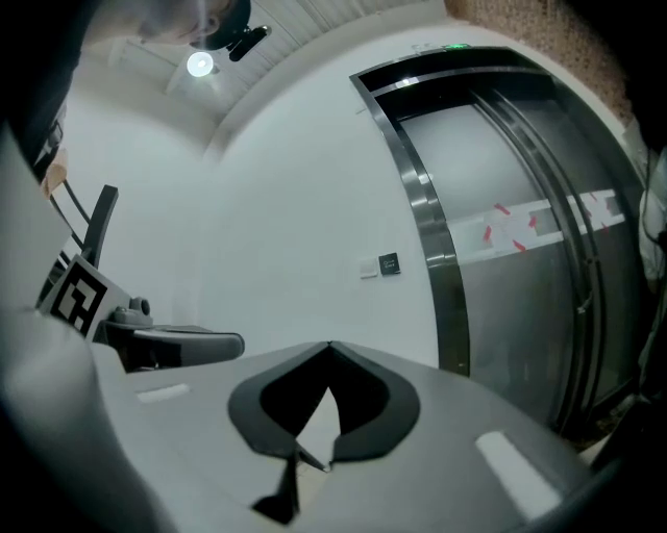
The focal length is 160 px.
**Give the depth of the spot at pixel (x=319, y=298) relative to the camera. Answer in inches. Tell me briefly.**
33.1 inches.

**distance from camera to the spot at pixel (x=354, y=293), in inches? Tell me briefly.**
The spot at pixel (x=354, y=293) sits about 29.6 inches away.

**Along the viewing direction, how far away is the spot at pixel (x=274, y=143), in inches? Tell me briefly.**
It's about 53.0 inches away.

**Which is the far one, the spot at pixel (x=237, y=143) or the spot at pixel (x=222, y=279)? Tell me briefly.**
The spot at pixel (x=237, y=143) is the more distant one.

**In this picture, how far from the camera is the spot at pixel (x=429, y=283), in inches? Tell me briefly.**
About 23.5 inches from the camera.

